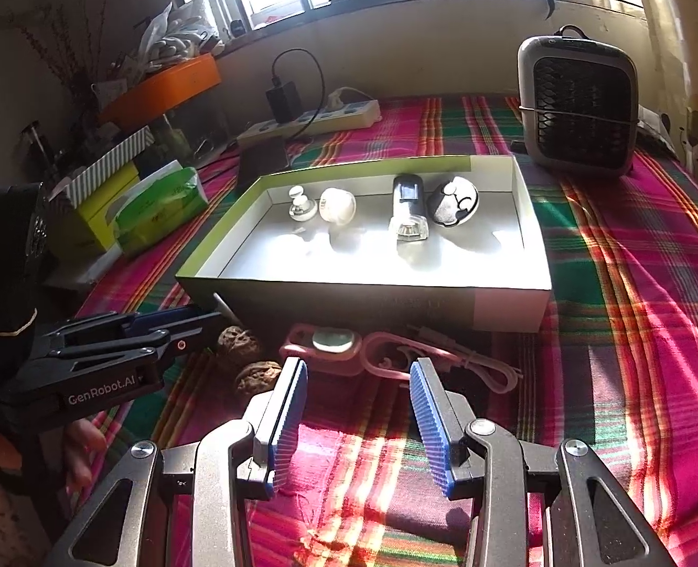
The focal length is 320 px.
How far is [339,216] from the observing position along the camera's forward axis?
257 millimetres

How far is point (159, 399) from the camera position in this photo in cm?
18.9

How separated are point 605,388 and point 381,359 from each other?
12.1 cm

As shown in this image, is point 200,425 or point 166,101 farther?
point 166,101

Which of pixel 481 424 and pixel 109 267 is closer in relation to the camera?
pixel 481 424

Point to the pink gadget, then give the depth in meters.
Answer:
(326,346), 0.161 meters

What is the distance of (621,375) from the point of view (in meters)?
0.119

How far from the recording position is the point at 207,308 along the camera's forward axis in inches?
9.40

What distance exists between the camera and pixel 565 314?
15.5 cm

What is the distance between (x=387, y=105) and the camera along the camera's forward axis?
0.517 m

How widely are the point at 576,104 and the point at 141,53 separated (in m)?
0.677

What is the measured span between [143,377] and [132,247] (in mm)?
302

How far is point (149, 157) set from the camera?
54.0 centimetres

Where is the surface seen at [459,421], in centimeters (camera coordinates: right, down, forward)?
(3.1, 3.9, 8.1)

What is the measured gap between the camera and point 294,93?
0.482 metres

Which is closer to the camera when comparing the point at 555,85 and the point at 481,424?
the point at 481,424

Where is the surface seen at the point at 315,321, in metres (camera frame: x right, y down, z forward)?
(-0.020, 0.023, 0.197)

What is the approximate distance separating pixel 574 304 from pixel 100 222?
1.969ft
